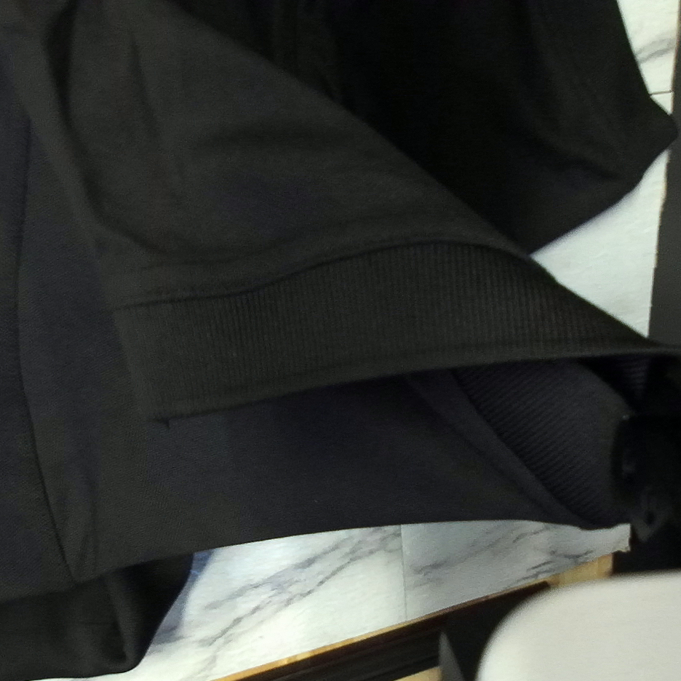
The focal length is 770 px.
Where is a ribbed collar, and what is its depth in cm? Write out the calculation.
Position in the image: (329, 313)
Edges: (377, 250), (394, 374)
Span in the image = √((394 - 377)² + (374 - 250)²) = 125 px
Real span ≈ 2.5 cm
Distance from the camera = focal length × real span / span in the image = 770 × 2.5 / 125 = 15.4 cm
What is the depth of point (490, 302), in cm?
14.9
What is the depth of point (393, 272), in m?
0.151
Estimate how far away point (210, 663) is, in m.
0.414
